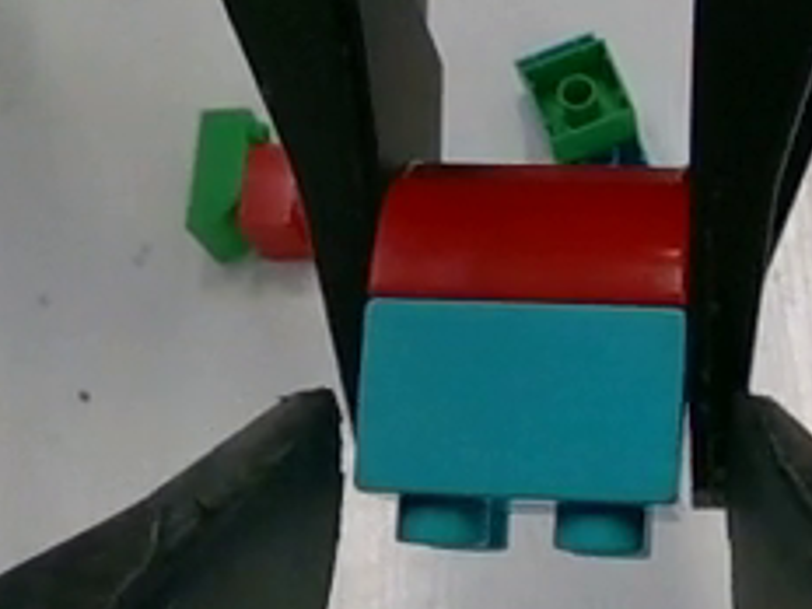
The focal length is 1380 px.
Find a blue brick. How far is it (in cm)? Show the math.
Pixel: (491, 400)
Edges: (362, 392), (680, 409)
Size in the image = sqrt((680 - 362)^2 + (409 - 392)^2) = 318 px
Real size: about 3.1 cm
Depth = focal length * real size / size in the image = 1380 * 3.1 / 318 = 13.5 cm
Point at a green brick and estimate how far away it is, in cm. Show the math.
Pixel: (225, 131)
Edges: (213, 252), (238, 111)
Size in the image = sqrt((238 - 213)^2 + (252 - 111)^2) = 143 px
Real size: about 5.2 cm
Depth = focal length * real size / size in the image = 1380 * 5.2 / 143 = 50.2 cm
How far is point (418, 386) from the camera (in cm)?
13.6
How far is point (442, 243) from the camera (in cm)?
14.1
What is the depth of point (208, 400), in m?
0.491
